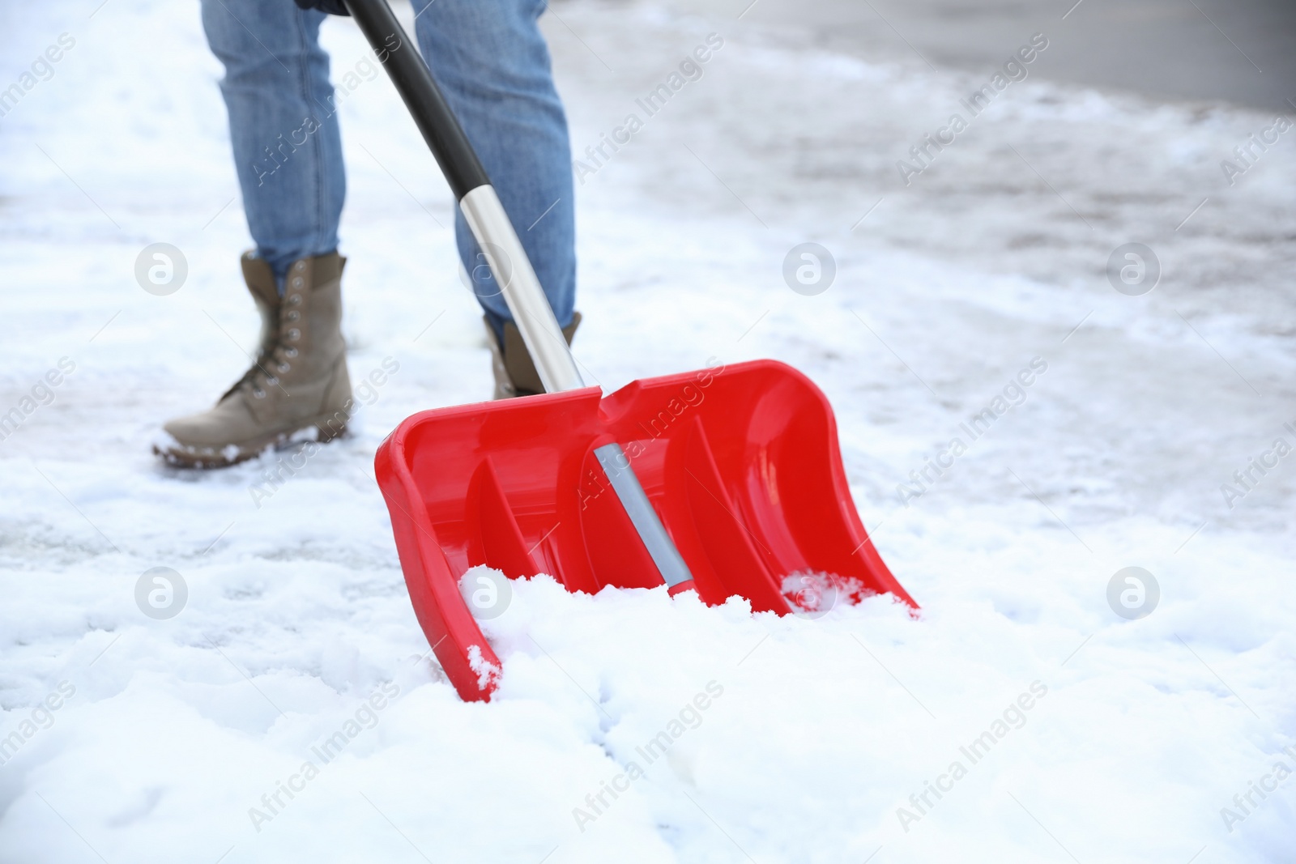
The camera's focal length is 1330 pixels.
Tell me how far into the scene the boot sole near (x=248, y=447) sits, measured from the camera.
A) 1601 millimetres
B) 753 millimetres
A) 1601 millimetres
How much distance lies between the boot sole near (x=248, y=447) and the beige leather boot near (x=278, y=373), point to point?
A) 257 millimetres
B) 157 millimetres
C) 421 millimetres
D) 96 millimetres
D) 96 millimetres
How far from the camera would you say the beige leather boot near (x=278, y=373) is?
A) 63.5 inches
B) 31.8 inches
A) 63.5 inches
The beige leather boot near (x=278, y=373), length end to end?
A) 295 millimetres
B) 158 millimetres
A) 295 millimetres
